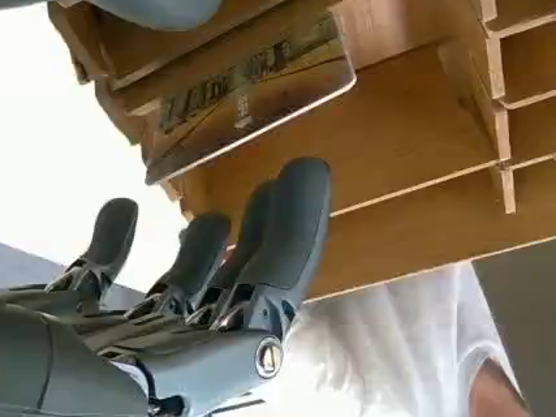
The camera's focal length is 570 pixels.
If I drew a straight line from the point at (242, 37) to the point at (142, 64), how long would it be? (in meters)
about 0.028 m
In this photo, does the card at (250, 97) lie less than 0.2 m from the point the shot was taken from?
yes
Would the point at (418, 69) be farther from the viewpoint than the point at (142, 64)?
yes
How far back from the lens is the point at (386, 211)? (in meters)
about 0.215 m
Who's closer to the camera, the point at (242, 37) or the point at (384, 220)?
the point at (242, 37)
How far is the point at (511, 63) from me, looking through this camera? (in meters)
about 0.169 m
